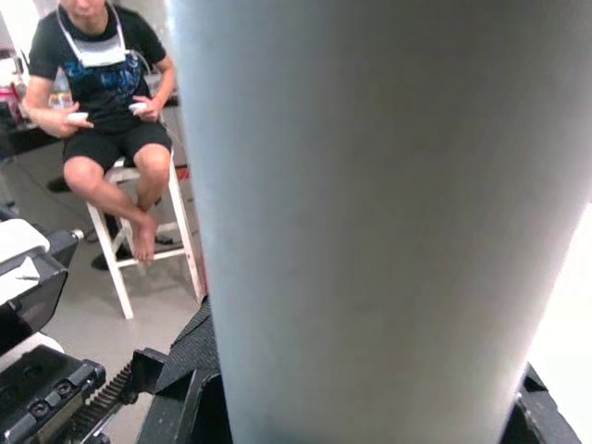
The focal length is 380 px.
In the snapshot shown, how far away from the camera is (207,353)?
0.07m

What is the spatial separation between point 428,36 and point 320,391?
1.88 inches

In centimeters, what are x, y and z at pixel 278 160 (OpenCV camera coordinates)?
(-0.2, -0.7, 4.4)

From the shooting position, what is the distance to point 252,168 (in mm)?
46

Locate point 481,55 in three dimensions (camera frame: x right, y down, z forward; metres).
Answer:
(0.018, -0.016, 0.037)

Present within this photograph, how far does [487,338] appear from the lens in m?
0.05

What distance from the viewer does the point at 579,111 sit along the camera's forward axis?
4.1 cm

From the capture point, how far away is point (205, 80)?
46 millimetres

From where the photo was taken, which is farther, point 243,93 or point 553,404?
point 553,404

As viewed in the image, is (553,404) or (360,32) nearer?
(360,32)

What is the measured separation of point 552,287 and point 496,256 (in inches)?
0.59

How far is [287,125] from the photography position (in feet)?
0.14

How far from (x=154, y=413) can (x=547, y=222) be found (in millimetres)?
64

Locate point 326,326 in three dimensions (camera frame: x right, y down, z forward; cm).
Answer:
(0.4, 1.4, 5.0)

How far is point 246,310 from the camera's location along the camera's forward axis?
0.06 metres

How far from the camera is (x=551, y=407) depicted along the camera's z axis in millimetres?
63

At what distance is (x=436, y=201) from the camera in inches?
1.65

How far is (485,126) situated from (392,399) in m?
0.04

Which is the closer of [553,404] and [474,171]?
[474,171]

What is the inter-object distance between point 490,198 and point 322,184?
19 mm
